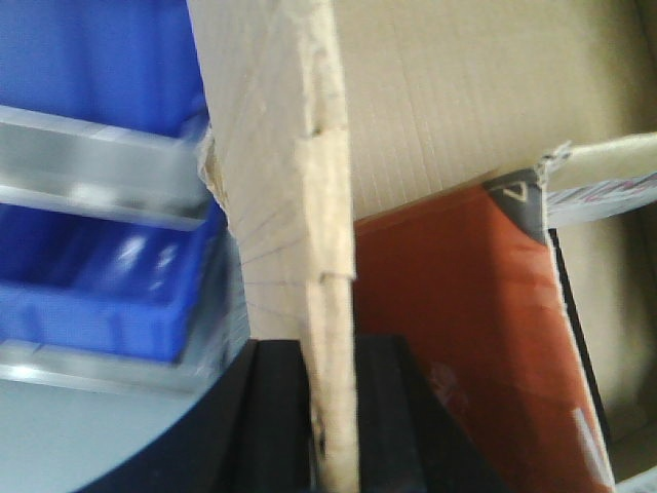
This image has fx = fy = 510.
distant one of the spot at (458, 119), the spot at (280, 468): The spot at (458, 119).
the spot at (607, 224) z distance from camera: 32.5 cm.
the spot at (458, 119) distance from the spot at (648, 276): 16.3 cm.
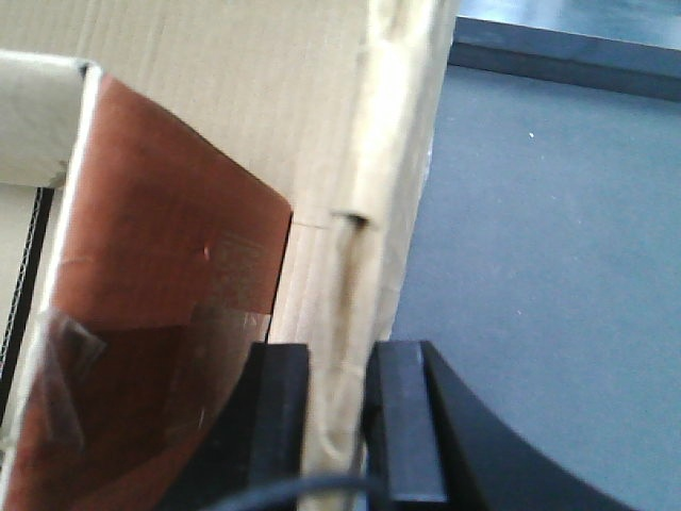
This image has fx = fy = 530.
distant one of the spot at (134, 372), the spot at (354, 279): The spot at (134, 372).
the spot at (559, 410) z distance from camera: 49.7 cm.
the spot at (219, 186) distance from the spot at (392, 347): 8.8 cm.
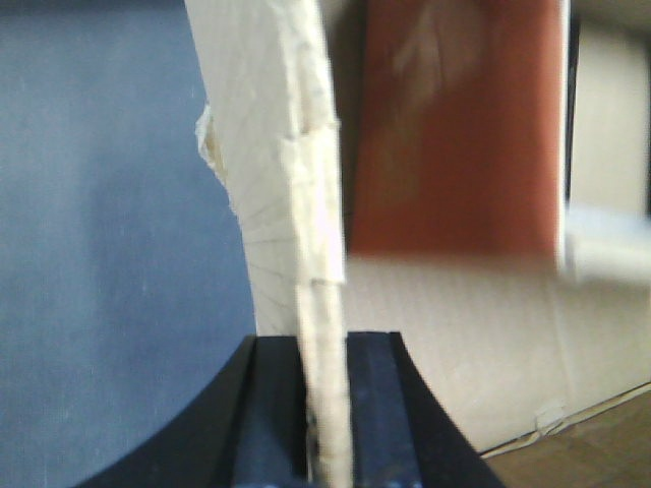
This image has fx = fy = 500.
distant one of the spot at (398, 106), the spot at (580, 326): The spot at (580, 326).
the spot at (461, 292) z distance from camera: 29.1 cm.
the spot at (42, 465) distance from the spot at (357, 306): 37.0 cm.
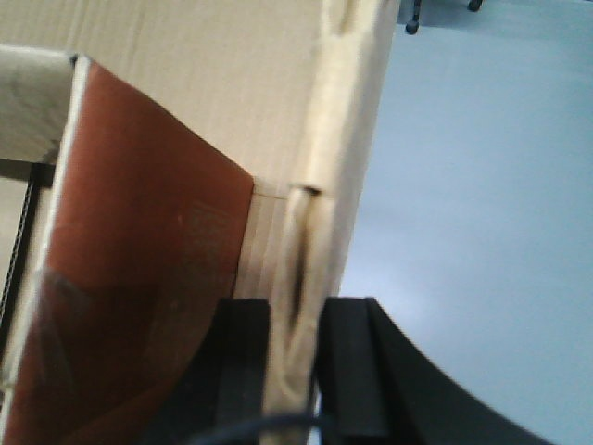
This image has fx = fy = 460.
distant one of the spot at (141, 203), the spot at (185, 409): The spot at (141, 203).
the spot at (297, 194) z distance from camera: 9.5 cm.
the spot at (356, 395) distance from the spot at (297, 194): 4.0 cm.
